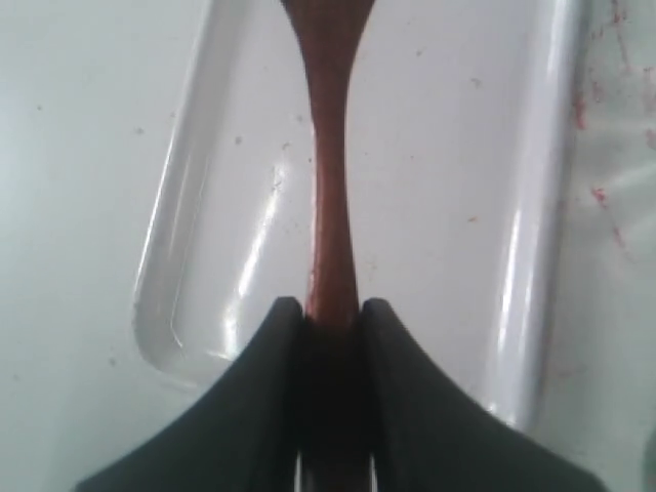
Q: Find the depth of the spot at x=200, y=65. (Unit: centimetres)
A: 30.4 centimetres
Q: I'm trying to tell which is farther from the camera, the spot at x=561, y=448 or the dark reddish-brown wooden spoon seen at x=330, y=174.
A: the spot at x=561, y=448
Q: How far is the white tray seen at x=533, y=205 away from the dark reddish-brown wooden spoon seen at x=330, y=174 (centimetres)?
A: 15.5 centimetres
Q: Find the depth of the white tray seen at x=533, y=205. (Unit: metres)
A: 0.233 metres
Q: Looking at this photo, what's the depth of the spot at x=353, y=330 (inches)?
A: 4.1 inches
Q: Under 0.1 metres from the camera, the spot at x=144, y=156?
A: no
